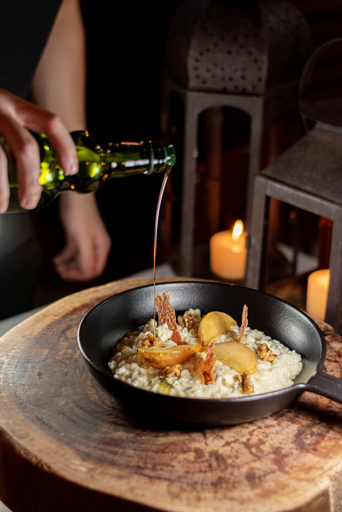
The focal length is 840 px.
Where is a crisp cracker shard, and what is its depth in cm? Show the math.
Position in the image: (168, 316)
Endpoints: (159, 295), (179, 344)
Size in the image = sqrt((179 - 159)^2 + (344 - 295)^2) = 53 px
True size ≈ 5.1 cm
Depth = focal length * true size / size in the image = 840 * 5.1 / 53 = 80.8 cm
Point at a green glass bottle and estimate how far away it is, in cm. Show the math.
Position in the image: (91, 165)
Endpoints: (9, 181), (173, 150)
Size in the image = sqrt((173 - 9)^2 + (181 - 150)^2) = 167 px
True size ≈ 16.3 cm
Depth = focal length * true size / size in the image = 840 * 16.3 / 167 = 82.0 cm
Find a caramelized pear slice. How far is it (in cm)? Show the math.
Position in the image: (168, 355)
Endpoints: (141, 357), (199, 351)
Size in the image = sqrt((199 - 141)^2 + (357 - 351)^2) = 58 px
True size ≈ 5.1 cm
Depth = focal length * true size / size in the image = 840 * 5.1 / 58 = 73.9 cm
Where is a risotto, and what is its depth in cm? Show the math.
Position in the image: (193, 368)
Endpoints: (111, 358), (300, 367)
Size in the image = sqrt((300 - 111)^2 + (367 - 358)^2) = 189 px
True size ≈ 16.7 cm
Depth = focal length * true size / size in the image = 840 * 16.7 / 189 = 74.2 cm
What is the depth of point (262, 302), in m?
0.84
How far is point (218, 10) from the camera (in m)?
1.01
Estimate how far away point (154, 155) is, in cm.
80.0
